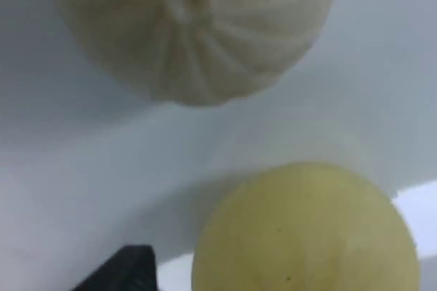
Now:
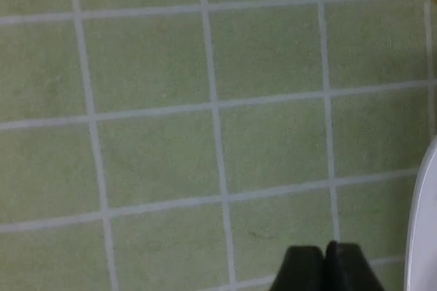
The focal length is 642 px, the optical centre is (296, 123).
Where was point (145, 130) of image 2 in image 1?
out of view
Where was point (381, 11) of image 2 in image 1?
out of view
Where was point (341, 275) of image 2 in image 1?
on the gripper
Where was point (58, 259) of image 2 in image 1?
out of view
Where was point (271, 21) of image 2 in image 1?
out of view
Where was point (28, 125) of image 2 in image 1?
out of view
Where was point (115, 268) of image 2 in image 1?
out of view
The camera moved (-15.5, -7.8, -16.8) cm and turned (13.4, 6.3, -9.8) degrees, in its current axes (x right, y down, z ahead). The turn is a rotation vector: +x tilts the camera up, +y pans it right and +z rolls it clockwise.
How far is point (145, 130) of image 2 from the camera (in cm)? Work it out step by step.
Same point in image 1: out of view, so can't triangulate
Depth ~ 26.1 cm
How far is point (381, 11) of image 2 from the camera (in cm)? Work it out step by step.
Same point in image 1: out of view, so can't triangulate
Depth ~ 27.5 cm
